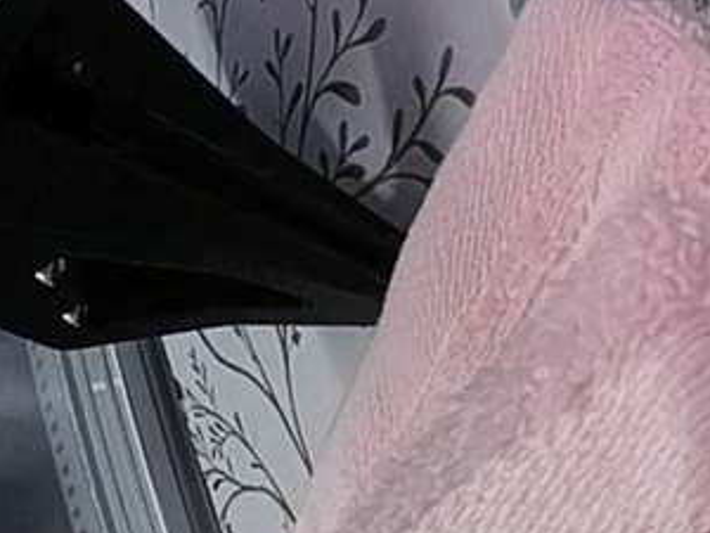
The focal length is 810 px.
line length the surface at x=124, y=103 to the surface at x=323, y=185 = 4 centimetres.
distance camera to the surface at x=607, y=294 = 8 centimetres.
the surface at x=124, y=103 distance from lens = 13 centimetres.
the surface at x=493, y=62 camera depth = 13 centimetres.
